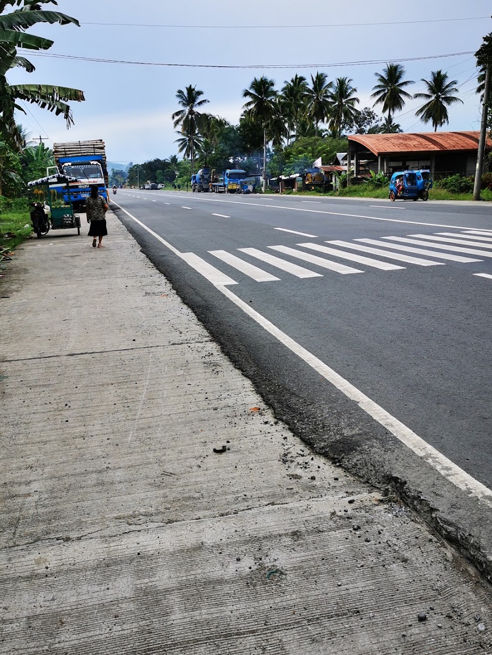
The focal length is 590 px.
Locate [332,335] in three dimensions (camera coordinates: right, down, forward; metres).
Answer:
(0.96, 0.08, 6.58)

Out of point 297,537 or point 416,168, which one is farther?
point 416,168

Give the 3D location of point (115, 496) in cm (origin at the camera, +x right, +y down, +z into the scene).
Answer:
(-79, 101, 355)

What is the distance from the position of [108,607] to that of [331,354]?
3.72m

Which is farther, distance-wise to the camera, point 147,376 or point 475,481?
point 147,376

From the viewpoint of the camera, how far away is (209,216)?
2507 cm

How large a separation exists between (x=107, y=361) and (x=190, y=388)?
127cm

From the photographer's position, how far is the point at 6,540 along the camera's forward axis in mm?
3171

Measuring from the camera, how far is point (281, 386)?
204 inches

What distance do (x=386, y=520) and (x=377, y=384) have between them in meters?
1.97

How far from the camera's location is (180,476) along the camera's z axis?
12.2 ft

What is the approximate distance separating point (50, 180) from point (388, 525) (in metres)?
21.2

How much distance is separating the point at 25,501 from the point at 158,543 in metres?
0.98

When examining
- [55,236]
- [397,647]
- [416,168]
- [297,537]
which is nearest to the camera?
[397,647]

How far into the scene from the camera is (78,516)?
3350 mm

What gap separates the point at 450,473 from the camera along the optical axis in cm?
360

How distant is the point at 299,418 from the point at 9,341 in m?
4.06

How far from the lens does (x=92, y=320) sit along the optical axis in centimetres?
773

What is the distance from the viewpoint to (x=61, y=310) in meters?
8.42

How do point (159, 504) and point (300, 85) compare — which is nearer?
point (159, 504)

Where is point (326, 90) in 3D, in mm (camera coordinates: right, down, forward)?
(10100, -29921, 74645)

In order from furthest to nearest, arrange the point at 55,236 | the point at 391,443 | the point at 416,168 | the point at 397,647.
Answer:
the point at 416,168 → the point at 55,236 → the point at 391,443 → the point at 397,647

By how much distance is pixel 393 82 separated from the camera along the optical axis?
69.8m
